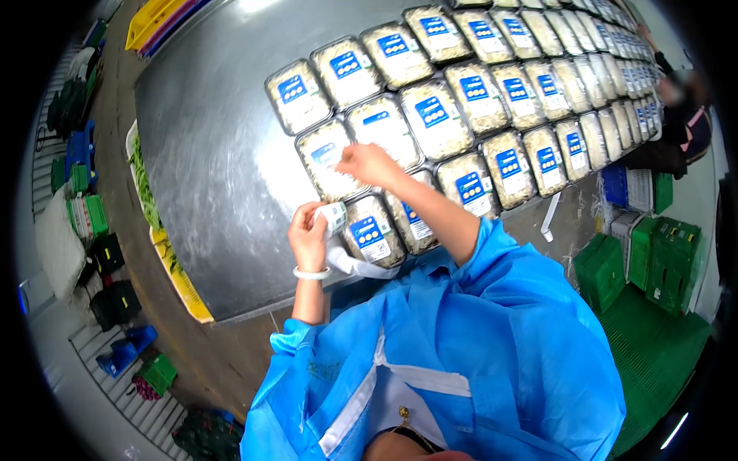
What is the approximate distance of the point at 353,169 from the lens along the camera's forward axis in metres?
0.377

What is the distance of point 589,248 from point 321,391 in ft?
6.603

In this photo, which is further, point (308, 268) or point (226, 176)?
point (226, 176)

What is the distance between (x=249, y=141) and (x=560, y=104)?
33.39 inches

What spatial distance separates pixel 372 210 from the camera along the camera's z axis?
20.23 inches

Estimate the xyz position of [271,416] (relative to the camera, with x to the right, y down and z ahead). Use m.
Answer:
(-0.111, 0.199, 0.179)

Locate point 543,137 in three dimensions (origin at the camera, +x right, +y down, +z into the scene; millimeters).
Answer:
(440, -247, 459)

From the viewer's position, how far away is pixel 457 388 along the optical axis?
0.130 metres

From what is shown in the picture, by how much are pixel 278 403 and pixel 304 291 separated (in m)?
0.215

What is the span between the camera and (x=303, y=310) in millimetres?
393

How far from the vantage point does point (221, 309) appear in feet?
2.164

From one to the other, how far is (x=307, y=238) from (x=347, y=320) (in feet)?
0.533

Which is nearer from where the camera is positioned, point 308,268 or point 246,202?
point 308,268

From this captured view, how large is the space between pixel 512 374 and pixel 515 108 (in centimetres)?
54.9

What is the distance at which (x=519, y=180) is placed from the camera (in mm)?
483

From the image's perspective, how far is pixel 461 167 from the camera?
486mm

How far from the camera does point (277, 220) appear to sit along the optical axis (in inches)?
23.14

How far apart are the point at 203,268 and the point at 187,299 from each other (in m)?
0.547

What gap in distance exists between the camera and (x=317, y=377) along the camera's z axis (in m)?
0.220

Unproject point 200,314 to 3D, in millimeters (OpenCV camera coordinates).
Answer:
(-906, 426, 931)
